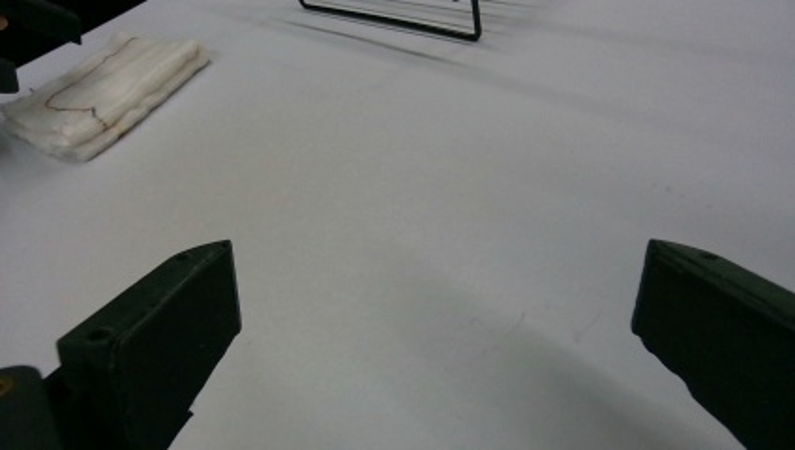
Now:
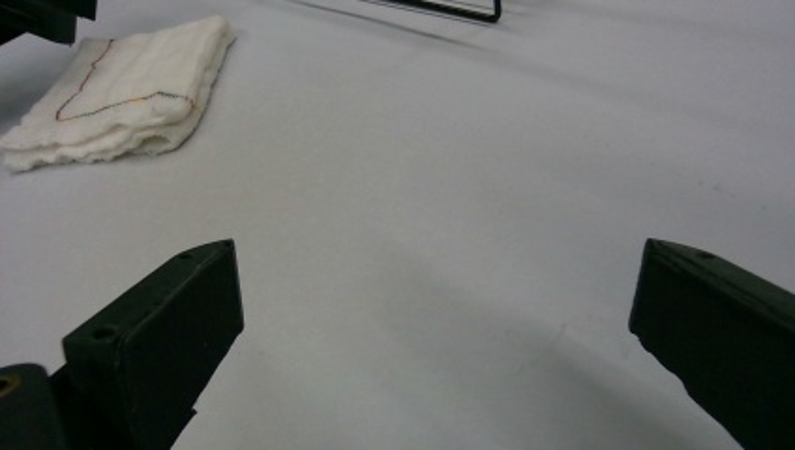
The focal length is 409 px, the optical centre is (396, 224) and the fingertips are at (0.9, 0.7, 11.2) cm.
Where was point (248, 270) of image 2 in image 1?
[242, 269]
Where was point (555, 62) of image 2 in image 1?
[531, 77]
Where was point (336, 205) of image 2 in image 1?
[325, 208]
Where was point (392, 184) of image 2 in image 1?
[379, 190]
